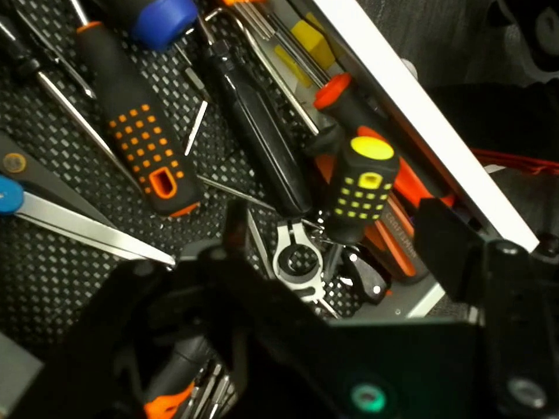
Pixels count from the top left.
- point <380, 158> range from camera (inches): 10
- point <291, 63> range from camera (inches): 12
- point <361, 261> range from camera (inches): 14
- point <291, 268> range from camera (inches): 13
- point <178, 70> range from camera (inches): 12
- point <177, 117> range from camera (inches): 12
